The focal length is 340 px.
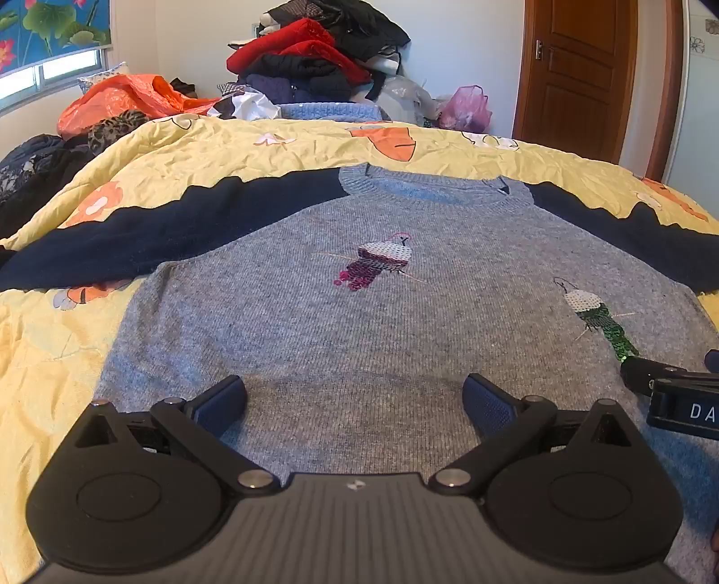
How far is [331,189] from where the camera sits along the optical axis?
30.8 centimetres

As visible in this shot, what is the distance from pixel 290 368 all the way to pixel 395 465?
64mm

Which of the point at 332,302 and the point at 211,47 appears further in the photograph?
the point at 211,47

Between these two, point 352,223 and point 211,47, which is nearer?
point 352,223

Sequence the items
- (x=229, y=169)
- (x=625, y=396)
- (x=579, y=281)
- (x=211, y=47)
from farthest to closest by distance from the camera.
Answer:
(x=211, y=47), (x=229, y=169), (x=579, y=281), (x=625, y=396)

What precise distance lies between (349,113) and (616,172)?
0.587m

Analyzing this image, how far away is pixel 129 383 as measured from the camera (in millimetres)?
133

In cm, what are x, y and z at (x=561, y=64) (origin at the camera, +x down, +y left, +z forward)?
(-152.2, -134.8, 146.9)

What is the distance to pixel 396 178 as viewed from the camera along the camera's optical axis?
1.078ft

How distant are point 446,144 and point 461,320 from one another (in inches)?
14.05

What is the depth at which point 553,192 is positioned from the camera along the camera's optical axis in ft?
1.046

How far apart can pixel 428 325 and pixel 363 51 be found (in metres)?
1.710

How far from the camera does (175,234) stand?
0.755ft

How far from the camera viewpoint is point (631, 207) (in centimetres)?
32.8

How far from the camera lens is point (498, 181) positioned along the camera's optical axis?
0.342m

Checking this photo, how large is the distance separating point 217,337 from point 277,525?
0.433 feet

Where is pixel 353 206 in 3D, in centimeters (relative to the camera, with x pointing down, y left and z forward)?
(-7.7, 0.1, 27.7)

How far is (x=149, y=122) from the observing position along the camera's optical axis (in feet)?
1.448

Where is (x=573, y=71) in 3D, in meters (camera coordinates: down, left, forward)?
(-1.497, -1.445, 1.471)

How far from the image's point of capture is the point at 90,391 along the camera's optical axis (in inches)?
5.06

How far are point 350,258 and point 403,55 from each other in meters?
2.148

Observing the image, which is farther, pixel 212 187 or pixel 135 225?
pixel 212 187

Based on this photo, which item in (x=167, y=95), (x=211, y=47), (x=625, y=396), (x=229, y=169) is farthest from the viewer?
(x=211, y=47)
